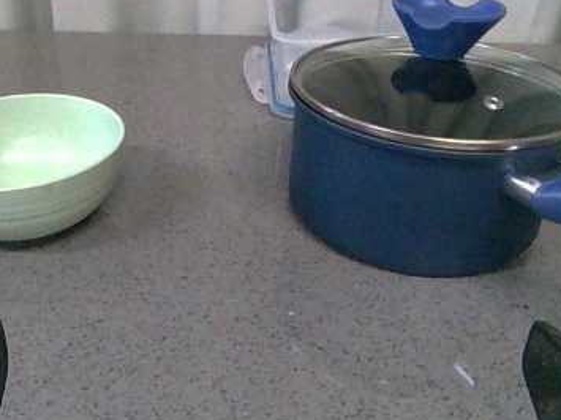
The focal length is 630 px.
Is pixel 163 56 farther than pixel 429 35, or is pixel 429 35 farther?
pixel 163 56

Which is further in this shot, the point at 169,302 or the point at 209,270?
the point at 209,270

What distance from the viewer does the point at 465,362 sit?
317 mm

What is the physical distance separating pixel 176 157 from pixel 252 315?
0.189 metres

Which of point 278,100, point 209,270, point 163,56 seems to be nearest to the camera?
point 209,270

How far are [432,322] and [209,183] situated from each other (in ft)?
0.610

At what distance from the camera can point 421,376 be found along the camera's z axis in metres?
0.306

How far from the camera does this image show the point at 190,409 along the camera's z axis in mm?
277

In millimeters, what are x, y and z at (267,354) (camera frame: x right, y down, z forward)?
(-7, 70, 309)

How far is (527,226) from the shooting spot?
368mm

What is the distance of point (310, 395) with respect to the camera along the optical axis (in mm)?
290

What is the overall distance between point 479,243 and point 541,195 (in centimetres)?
4.9

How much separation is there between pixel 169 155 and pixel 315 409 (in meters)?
0.261

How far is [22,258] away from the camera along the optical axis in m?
0.360

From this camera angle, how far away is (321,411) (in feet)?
0.927

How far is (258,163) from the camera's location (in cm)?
47.9

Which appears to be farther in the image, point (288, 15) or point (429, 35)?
point (288, 15)

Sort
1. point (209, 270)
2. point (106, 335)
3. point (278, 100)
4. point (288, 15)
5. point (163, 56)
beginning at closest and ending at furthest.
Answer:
point (106, 335) → point (209, 270) → point (278, 100) → point (163, 56) → point (288, 15)

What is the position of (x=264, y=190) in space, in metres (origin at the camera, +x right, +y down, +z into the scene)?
(-0.012, -0.014, 0.444)

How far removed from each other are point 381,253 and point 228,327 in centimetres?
10.2

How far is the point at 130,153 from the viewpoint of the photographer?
1.578 ft

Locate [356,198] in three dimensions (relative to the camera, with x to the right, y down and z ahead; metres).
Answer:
(0.041, -0.007, 0.359)

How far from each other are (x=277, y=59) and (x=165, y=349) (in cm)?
33.0
